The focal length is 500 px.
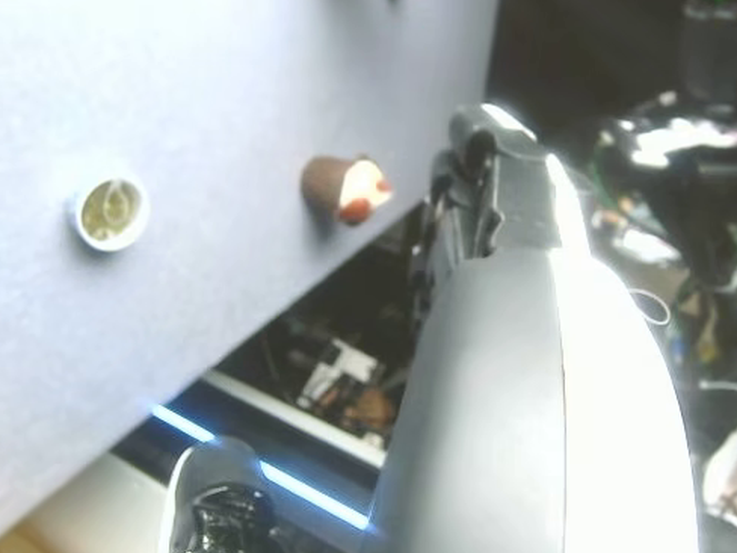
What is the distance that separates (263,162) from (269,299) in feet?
0.45

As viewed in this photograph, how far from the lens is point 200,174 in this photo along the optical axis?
1.124ft

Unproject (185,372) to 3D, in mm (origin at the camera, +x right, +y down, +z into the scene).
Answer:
(-146, 77, 414)

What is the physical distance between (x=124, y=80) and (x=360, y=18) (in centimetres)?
21.4

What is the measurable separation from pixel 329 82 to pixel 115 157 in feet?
0.62

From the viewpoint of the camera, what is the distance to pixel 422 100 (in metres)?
0.55

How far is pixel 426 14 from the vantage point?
0.49 metres

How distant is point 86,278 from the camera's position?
30.6 cm

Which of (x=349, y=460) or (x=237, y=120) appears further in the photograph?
(x=349, y=460)

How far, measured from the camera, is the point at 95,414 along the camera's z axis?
35.2 centimetres

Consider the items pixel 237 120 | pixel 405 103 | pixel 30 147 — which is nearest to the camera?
pixel 30 147

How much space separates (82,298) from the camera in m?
0.31

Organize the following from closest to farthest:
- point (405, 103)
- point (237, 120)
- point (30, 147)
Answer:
point (30, 147) < point (237, 120) < point (405, 103)

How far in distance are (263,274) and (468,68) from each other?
15.19 inches

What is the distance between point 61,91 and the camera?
250mm

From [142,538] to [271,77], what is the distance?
523 millimetres

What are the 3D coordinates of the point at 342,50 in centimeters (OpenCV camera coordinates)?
(-2.1, -18.5, 40.9)

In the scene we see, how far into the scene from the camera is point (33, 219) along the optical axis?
266 millimetres

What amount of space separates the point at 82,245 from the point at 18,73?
9.6 centimetres

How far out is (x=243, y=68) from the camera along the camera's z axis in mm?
335

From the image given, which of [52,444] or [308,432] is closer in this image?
[52,444]

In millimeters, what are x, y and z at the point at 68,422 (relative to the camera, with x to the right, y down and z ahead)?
(-191, 93, 334)

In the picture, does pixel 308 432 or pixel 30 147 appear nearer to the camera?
pixel 30 147
